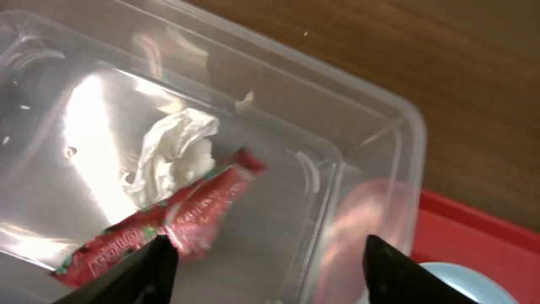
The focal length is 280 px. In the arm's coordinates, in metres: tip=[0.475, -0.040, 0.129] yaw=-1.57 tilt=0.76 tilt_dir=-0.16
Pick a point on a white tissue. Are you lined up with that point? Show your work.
White tissue: at (177, 160)
Going straight down, the gripper lands at: (243, 241)
Gap right in the picture ≈ -0.051 m
Gap up in the picture ≈ 0.054 m
Picture right, in the arm's axes = (cos(yaw), sin(yaw)) = (cos(-1.57), sin(-1.57)) = (0.001, -1.000)
Picture up, in the arm's axes = (-sin(yaw), cos(yaw)) = (1.000, 0.001)
Move = gap right × picture right + gap up × picture up = -0.051 × (0.001, -1.000) + 0.054 × (1.000, 0.001) = (0.054, 0.051) m
Goal = tip + move = (0.475, -0.040) + (0.054, 0.051) = (0.529, 0.011) m
Length of the move = √(0.054² + 0.051²) = 0.074 m
Lined up (within 0.02 m)? 0.074 ≥ 0.02, so no
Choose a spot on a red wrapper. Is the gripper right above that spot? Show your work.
Red wrapper: at (186, 215)
Going straight down, the gripper lands at: (243, 241)
Gap right in the picture ≈ -0.043 m
Gap up in the picture ≈ 0.017 m
Picture right, in the arm's axes = (cos(yaw), sin(yaw)) = (cos(-1.57), sin(-1.57)) = (0.001, -1.000)
Picture up, in the arm's axes = (-sin(yaw), cos(yaw)) = (1.000, 0.001)
Move = gap right × picture right + gap up × picture up = -0.043 × (0.001, -1.000) + 0.017 × (1.000, 0.001) = (0.017, 0.043) m
Goal = tip + move = (0.475, -0.040) + (0.017, 0.043) = (0.492, 0.003) m
Length of the move = √(0.017² + 0.043²) = 0.046 m
Lined up (within 0.02 m)? 0.046 ≥ 0.02, so no
